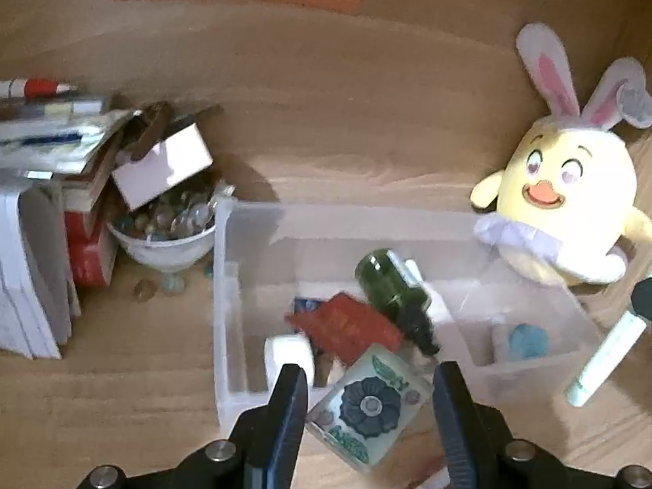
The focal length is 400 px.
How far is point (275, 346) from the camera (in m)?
0.233
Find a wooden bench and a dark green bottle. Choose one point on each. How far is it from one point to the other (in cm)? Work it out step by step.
Wooden bench: at (110, 427), depth ≈ 20.1 cm
Dark green bottle: at (395, 292), depth ≈ 29.8 cm
Gap in the image plane ≈ 19.9 cm
Depth gap = 29.8 - 20.1 = 9.7 cm
Straight-line distance = √(gap in the image plane² + depth gap²) = √(19.9² + 9.7²) = 22.1 cm
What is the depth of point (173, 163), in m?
0.258
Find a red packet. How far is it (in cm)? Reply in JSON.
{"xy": [349, 325], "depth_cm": 25.6}
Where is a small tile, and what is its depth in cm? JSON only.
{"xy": [370, 415], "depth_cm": 12.6}
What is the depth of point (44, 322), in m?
0.195
